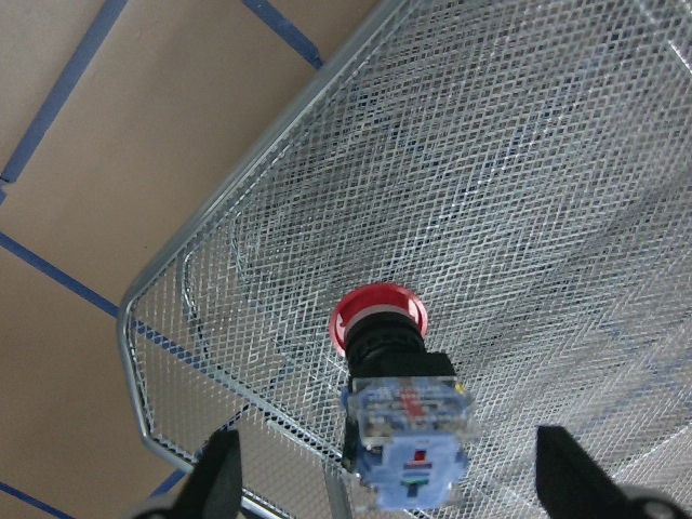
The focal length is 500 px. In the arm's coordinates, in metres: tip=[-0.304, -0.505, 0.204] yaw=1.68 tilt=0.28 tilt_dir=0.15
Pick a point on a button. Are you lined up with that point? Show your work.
Button: pixel (398, 416)
Where the gripper would land: (385, 440)
Gap right in the picture ≈ 0.004 m
Gap up in the picture ≈ 0.009 m
Picture right, in the arm's axes = (cos(yaw), sin(yaw)) = (cos(1.68), sin(1.68)) = (-0.109, 0.994)
Picture up, in the arm's axes = (-sin(yaw), cos(yaw)) = (-0.994, -0.109)
Move = gap right * picture right + gap up * picture up = 0.004 * (-0.109, 0.994) + 0.009 * (-0.994, -0.109) = (-0.009, 0.003) m
Target = tip + move = (-0.304, -0.505) + (-0.009, 0.003) = (-0.313, -0.502) m
Distance to move = sqrt((-0.009)^2 + 0.003^2) = 0.009 m
Lined up (within 0.02 m)? 0.009 < 0.02, so yes
